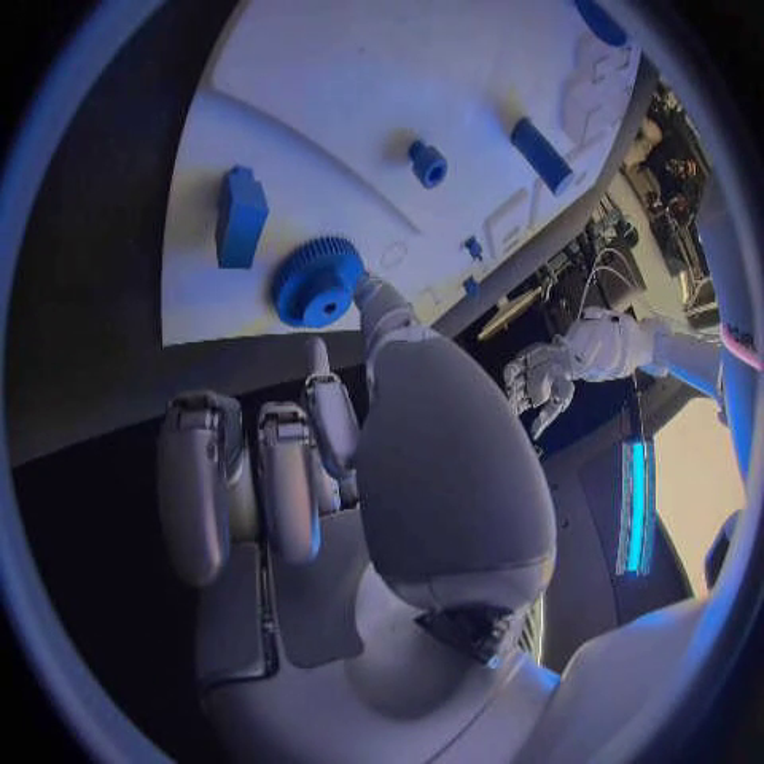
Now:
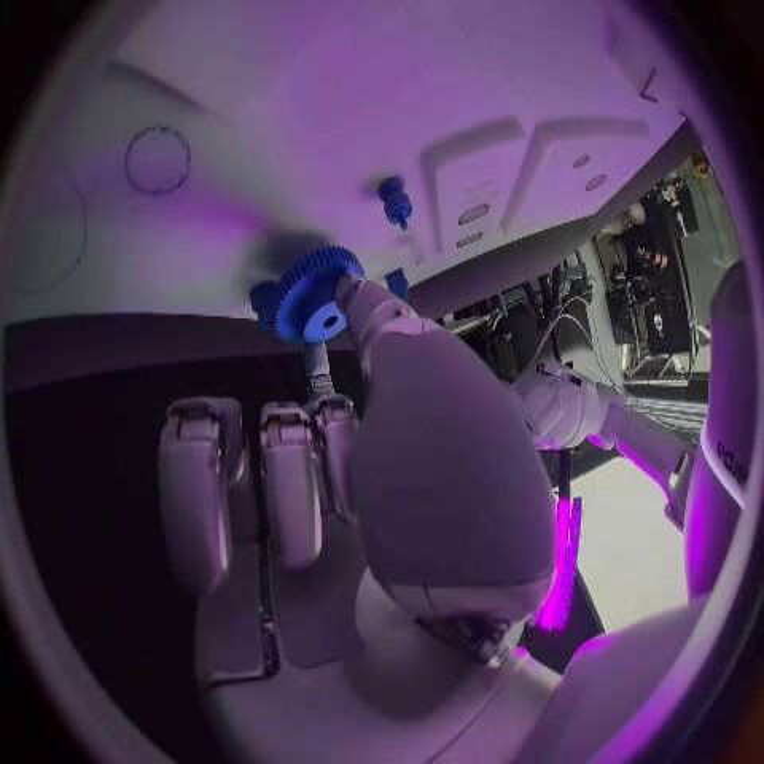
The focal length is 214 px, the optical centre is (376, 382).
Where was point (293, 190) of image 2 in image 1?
[433, 257]
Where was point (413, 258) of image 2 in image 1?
[480, 269]
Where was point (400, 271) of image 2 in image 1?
[471, 277]
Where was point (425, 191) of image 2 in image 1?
[485, 236]
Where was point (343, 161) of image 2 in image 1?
[453, 240]
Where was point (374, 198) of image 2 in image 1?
[463, 249]
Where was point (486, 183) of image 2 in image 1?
[514, 221]
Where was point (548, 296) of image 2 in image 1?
[587, 252]
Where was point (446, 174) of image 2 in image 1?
[495, 228]
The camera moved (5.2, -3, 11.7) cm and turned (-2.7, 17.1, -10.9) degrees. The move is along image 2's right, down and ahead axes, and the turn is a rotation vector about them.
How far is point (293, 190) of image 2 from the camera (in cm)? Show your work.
Same point in image 1: (433, 257)
Lens distortion: too large to triangulate
Depth by eye ≈ 7.6 cm
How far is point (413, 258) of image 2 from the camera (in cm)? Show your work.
Same point in image 1: (480, 269)
Lens distortion: too large to triangulate
Depth by eye ≈ 18.4 cm
